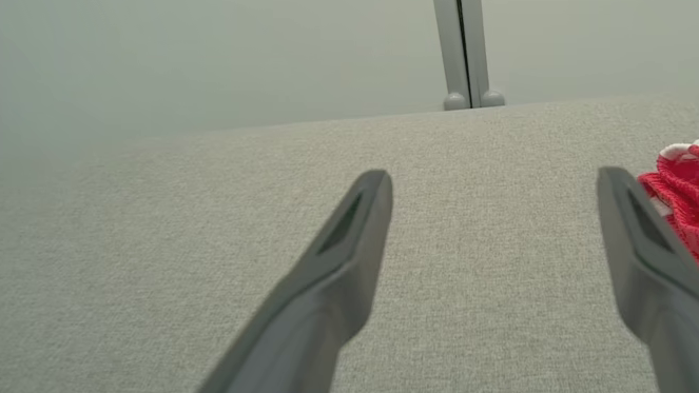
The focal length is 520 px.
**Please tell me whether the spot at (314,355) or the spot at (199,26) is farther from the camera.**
spot at (199,26)

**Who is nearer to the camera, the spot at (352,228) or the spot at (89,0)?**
spot at (352,228)

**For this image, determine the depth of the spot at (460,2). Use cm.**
80.0

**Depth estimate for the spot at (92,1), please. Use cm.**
94.1

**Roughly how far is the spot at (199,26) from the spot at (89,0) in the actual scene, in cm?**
18.4

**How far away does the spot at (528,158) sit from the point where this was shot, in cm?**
40.9

